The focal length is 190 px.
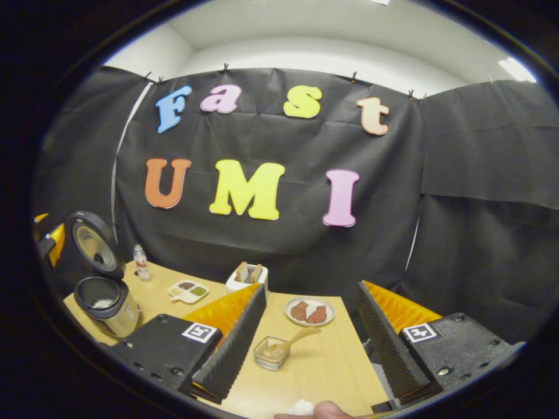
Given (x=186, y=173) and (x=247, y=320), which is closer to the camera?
(x=247, y=320)

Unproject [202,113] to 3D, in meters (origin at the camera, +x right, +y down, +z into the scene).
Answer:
(-0.472, -0.619, 0.889)

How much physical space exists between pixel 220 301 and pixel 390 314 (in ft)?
0.368

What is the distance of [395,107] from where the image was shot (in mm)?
835

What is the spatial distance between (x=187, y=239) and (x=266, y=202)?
0.481 meters

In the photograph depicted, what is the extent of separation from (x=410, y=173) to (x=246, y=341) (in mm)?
1098

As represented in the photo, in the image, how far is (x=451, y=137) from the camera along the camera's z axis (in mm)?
586

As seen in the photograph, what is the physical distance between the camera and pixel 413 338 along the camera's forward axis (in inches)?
1.84

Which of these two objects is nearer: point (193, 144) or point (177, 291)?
point (177, 291)

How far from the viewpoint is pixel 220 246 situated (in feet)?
2.950

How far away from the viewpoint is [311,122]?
0.885 m

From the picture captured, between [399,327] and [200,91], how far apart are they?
1358 mm

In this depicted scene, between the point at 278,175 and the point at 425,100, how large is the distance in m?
1.145

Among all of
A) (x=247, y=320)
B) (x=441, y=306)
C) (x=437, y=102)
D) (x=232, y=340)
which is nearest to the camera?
(x=232, y=340)

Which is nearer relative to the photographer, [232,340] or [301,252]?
[232,340]

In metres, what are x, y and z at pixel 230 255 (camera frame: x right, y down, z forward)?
(-0.251, 0.260, 0.898)

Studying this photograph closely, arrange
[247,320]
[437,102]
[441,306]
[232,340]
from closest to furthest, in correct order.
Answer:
[232,340], [247,320], [441,306], [437,102]

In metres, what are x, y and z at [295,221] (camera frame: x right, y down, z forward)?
(0.076, 0.065, 0.890)

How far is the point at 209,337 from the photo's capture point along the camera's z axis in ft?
0.209

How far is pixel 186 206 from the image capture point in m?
0.903

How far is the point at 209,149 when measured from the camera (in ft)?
2.964

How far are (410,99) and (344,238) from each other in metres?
1.161

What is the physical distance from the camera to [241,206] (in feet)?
2.985
